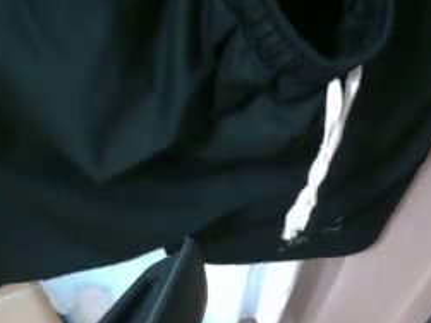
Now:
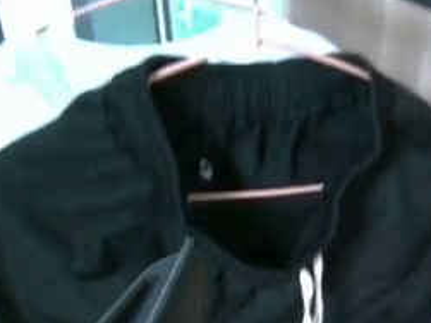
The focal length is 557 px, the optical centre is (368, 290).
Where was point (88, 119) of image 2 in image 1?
out of view
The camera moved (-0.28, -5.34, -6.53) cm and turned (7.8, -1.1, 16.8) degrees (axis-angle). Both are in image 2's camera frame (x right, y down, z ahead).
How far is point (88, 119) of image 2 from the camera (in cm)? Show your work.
Match in image 1: out of view, so can't triangulate
Depth ~ 38.3 cm
